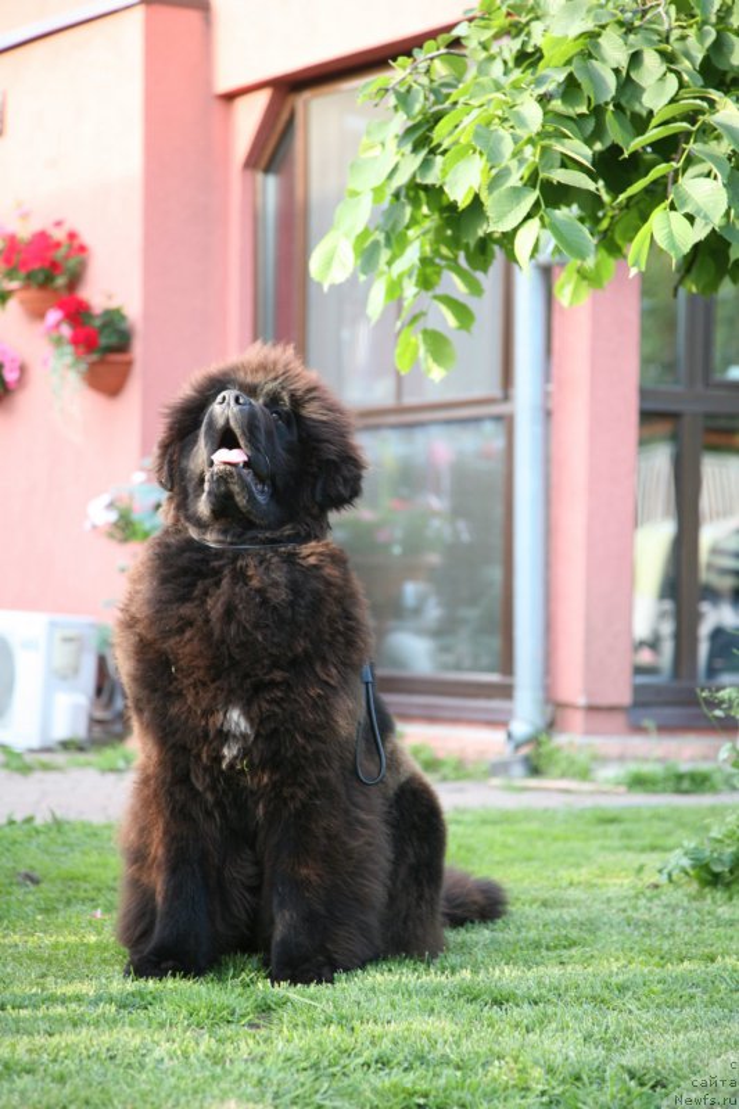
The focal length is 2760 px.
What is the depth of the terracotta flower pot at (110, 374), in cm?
1728.0
